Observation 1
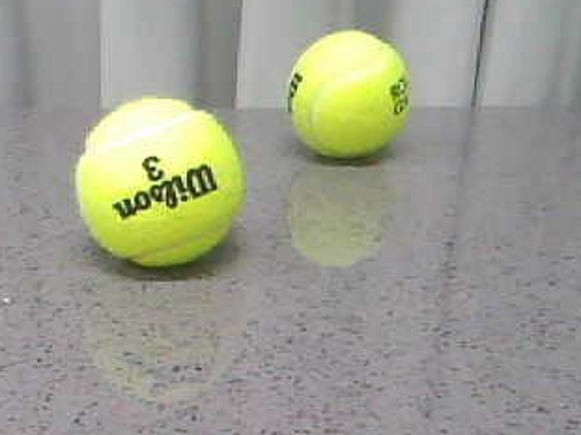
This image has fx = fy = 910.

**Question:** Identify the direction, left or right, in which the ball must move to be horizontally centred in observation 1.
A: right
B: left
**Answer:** A: right

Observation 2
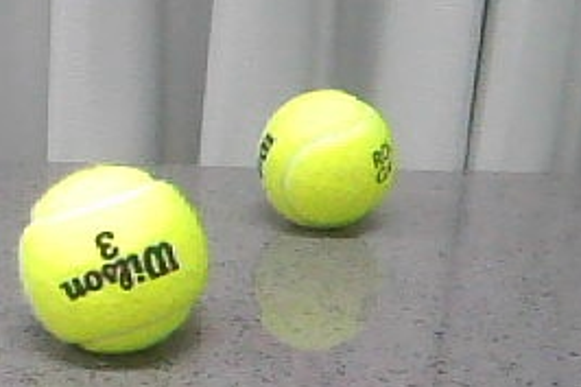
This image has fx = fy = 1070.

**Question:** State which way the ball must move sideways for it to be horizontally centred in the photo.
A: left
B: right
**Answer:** B: right

